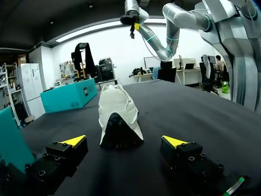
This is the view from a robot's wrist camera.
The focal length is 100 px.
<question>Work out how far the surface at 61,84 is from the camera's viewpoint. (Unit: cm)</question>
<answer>about 307.0cm</answer>
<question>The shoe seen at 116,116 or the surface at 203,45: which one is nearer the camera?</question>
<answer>the shoe seen at 116,116</answer>
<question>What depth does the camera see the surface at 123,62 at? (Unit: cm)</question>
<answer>about 316.6cm</answer>
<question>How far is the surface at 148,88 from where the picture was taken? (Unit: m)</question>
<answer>about 0.744m</answer>
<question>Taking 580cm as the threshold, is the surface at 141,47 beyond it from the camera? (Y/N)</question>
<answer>N</answer>
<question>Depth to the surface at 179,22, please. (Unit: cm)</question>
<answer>about 41.3cm</answer>
